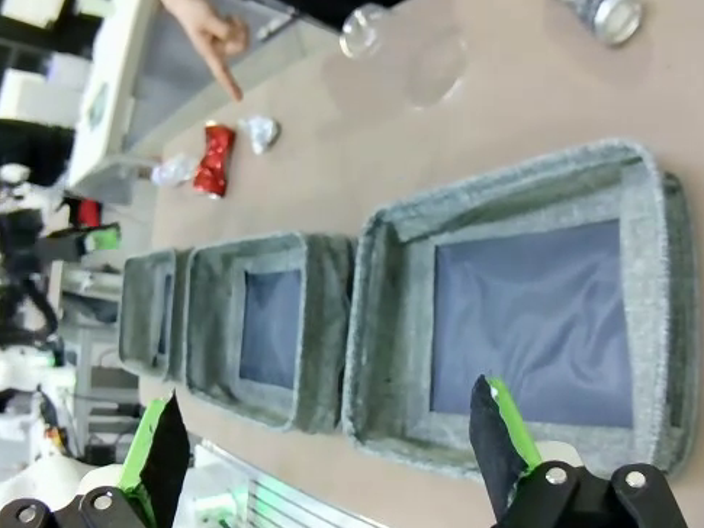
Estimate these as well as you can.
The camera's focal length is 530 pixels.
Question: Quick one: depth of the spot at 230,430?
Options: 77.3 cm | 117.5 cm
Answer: 77.3 cm

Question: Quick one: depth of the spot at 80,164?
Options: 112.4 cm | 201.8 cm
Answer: 201.8 cm

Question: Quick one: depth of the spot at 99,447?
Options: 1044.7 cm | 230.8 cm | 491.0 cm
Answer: 230.8 cm

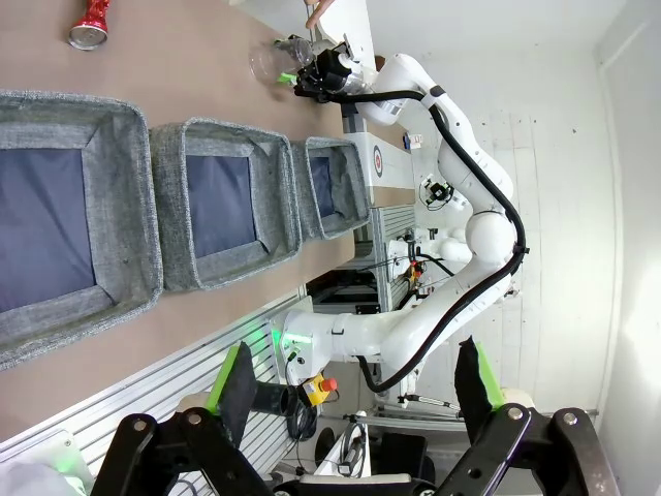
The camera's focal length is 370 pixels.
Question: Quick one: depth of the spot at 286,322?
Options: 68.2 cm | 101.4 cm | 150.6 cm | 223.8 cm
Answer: 101.4 cm

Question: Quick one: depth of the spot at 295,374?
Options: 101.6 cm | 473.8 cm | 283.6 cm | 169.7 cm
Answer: 101.6 cm

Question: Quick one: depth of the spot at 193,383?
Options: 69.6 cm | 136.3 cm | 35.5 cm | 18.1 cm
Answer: 69.6 cm

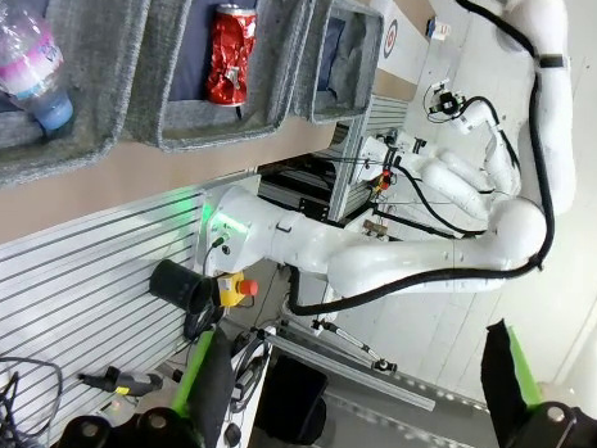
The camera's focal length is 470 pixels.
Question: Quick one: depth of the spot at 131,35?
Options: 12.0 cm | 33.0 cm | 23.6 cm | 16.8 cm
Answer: 33.0 cm

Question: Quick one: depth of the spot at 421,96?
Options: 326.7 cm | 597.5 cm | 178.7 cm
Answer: 326.7 cm

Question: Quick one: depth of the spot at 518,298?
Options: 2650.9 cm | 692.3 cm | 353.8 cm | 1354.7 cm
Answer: 353.8 cm

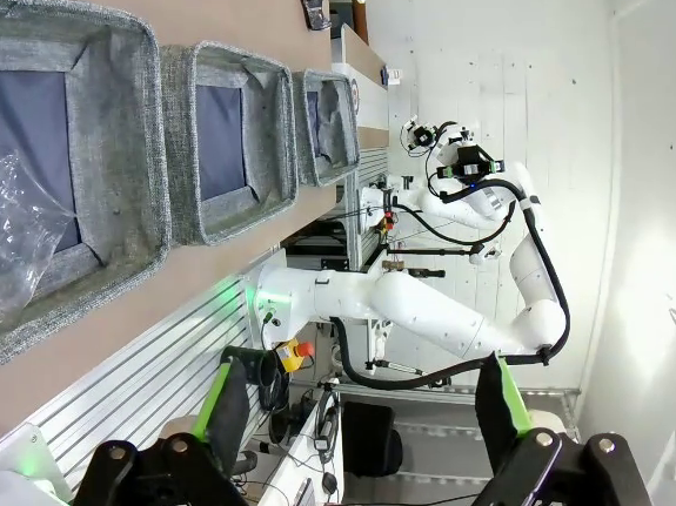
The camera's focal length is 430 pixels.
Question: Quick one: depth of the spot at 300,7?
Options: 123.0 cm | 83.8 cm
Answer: 83.8 cm

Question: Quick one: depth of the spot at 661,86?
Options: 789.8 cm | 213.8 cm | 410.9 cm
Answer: 213.8 cm

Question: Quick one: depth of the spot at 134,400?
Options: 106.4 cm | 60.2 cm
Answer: 60.2 cm

